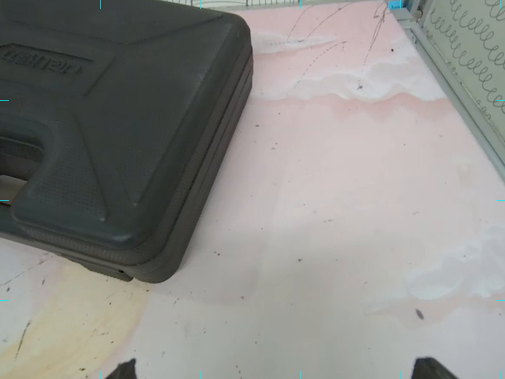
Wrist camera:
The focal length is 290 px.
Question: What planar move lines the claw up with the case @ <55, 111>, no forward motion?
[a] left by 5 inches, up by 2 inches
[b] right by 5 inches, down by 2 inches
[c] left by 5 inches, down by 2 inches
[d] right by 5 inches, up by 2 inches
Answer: [a]

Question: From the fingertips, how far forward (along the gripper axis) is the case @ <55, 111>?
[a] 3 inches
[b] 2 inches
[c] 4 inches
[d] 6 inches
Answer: [c]

